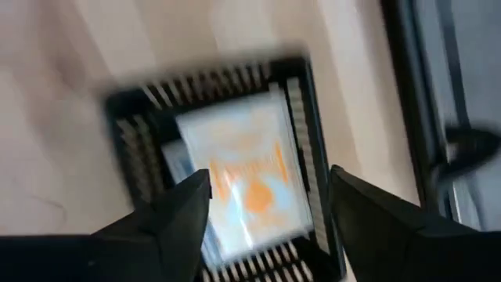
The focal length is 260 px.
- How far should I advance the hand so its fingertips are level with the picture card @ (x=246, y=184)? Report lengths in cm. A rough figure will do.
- Still 5 cm.
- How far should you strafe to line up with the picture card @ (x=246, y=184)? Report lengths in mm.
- 11 mm left or so.
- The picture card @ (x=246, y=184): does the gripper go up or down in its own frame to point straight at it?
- Go down.
